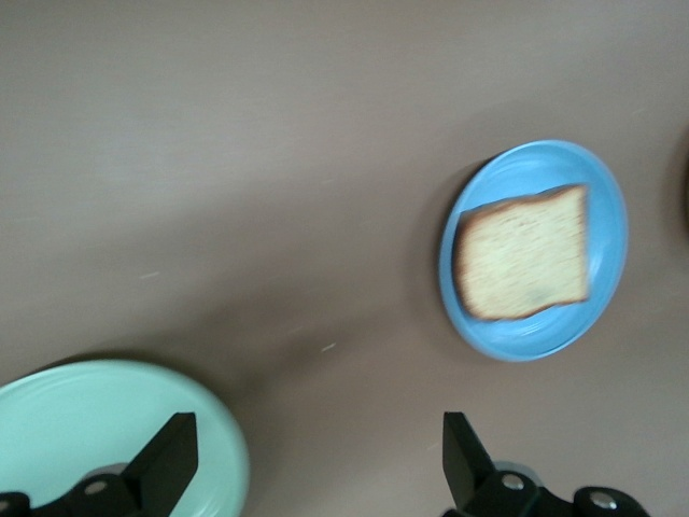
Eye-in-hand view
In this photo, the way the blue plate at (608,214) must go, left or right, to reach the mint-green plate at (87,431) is left.
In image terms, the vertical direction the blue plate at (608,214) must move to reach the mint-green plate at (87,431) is down.
